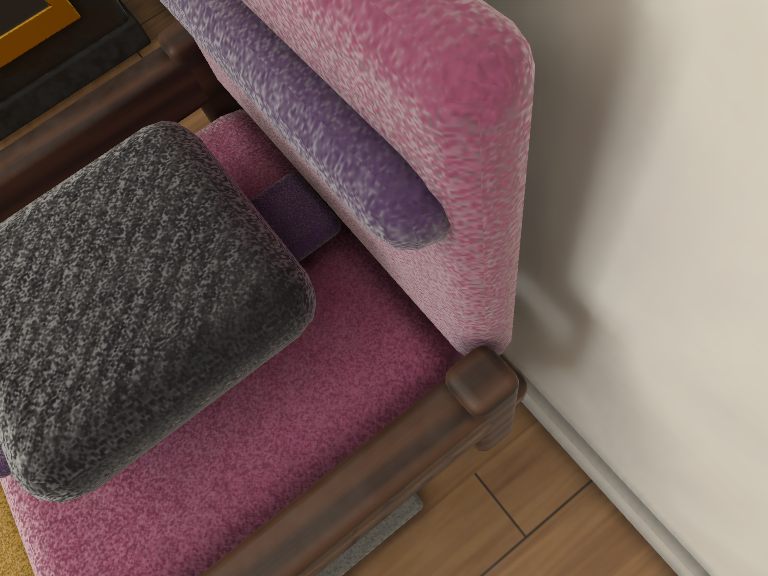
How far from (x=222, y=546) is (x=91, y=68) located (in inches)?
62.16

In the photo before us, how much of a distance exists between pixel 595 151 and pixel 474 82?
0.660ft

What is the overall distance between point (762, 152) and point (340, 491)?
438 millimetres

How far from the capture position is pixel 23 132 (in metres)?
1.70

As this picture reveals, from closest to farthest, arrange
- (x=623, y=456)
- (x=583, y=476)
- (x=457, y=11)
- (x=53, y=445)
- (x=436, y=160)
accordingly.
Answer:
(x=457, y=11) → (x=436, y=160) → (x=53, y=445) → (x=623, y=456) → (x=583, y=476)

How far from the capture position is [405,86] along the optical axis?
0.954 feet

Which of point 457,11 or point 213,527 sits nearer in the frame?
point 457,11

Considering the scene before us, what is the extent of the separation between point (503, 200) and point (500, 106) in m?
0.08

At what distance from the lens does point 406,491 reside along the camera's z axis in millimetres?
575

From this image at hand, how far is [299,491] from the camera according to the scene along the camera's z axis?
2.173 ft

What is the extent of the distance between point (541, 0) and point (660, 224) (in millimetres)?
181

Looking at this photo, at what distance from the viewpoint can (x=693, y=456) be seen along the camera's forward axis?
64.5cm

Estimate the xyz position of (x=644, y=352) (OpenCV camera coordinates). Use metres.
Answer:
(0.265, 0.066, 0.581)

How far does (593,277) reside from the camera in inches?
22.44

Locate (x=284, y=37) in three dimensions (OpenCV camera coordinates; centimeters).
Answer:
(-7.1, -17.9, 41.0)

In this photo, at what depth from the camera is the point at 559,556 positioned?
3.300ft

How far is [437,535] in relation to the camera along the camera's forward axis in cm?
105.3

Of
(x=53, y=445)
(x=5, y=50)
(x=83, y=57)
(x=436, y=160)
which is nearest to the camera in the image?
(x=436, y=160)

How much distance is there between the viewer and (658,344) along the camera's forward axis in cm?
54.6

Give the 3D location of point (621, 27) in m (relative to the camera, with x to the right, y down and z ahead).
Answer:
(0.139, -0.152, 0.335)

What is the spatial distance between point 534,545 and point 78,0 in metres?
1.76

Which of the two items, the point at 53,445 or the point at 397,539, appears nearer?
the point at 53,445

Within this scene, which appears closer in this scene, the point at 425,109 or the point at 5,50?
the point at 425,109
